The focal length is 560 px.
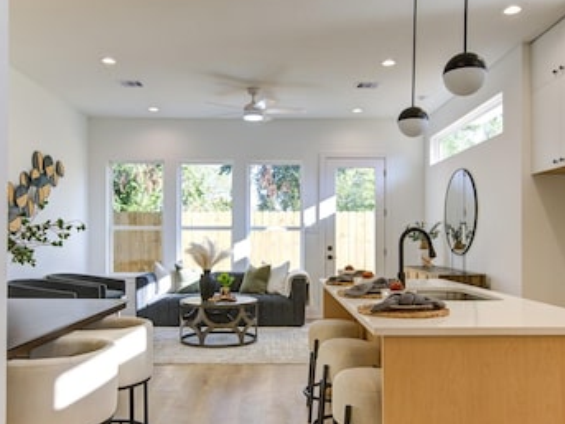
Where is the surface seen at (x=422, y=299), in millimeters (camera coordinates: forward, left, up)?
(2158, -546, -342)

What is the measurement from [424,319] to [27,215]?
493 cm

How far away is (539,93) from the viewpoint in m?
4.84

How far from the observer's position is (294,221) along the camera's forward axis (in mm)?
8193

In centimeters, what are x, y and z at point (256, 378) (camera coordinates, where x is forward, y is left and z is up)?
(450, 22, -137)

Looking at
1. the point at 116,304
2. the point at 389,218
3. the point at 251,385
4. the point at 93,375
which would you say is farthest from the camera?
the point at 389,218

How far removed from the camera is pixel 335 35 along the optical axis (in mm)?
4888

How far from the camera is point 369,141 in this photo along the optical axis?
8.18 metres

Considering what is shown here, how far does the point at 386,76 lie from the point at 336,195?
2.45 meters

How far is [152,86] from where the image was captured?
6.51 m

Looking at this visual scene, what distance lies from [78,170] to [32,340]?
6.31 meters

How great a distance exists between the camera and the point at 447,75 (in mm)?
2909

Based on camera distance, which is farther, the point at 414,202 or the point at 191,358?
the point at 414,202

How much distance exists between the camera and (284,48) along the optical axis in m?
5.20

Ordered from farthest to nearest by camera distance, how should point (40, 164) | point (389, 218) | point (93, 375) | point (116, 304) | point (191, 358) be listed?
point (389, 218) → point (40, 164) → point (191, 358) → point (116, 304) → point (93, 375)

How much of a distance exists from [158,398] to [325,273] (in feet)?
14.5

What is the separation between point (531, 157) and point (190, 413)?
141 inches

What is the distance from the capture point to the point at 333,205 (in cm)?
816

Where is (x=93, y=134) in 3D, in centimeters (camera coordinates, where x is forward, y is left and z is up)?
(821, 275, 111)

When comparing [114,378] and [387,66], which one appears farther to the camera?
[387,66]

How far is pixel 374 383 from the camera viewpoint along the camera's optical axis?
2.03 m

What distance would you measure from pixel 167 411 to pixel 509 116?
398 cm

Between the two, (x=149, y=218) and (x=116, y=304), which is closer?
(x=116, y=304)
